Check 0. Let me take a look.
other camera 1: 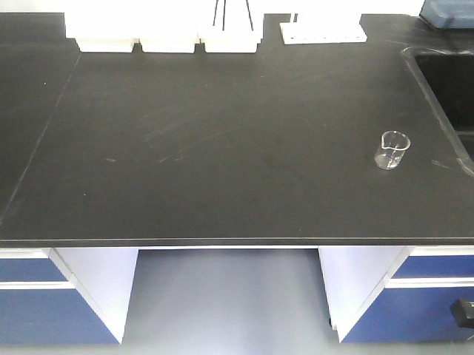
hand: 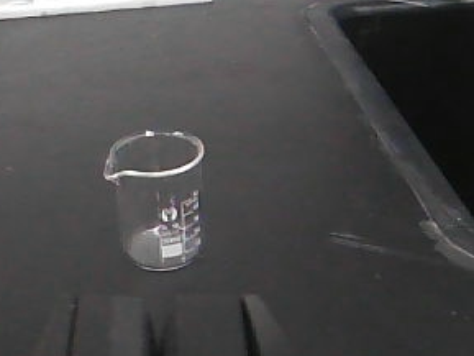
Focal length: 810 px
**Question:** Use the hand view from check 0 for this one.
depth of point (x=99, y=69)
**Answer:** 26.1 inches

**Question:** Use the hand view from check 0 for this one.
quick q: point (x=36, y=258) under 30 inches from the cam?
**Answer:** yep

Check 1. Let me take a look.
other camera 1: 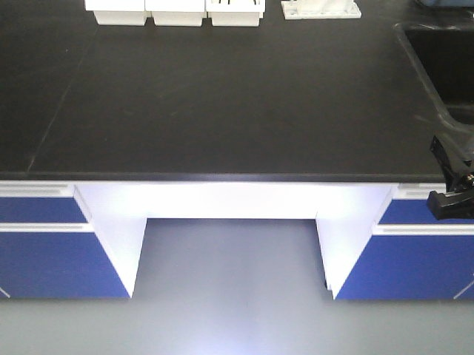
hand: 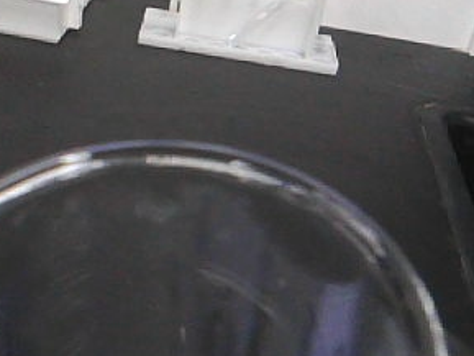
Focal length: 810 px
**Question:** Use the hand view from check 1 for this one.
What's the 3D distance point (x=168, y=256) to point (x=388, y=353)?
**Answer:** 1.4 inches

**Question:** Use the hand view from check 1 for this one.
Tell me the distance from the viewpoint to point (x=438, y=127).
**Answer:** 32.1 inches

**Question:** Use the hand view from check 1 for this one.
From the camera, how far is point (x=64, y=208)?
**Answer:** 4.6 inches

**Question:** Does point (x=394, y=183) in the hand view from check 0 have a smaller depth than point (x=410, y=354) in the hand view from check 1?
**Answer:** nope

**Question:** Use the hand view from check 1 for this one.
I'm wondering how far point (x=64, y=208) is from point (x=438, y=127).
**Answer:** 28.9 inches

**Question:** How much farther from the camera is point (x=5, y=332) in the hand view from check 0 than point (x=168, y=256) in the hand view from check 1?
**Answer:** 10.1 inches

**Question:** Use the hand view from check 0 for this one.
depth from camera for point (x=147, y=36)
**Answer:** 28.6 inches

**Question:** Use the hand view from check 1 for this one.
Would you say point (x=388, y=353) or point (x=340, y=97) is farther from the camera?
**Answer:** point (x=340, y=97)

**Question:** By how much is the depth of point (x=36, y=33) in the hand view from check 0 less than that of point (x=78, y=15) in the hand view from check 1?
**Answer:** 5.2 inches

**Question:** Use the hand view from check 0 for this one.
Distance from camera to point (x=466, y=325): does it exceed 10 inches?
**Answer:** yep

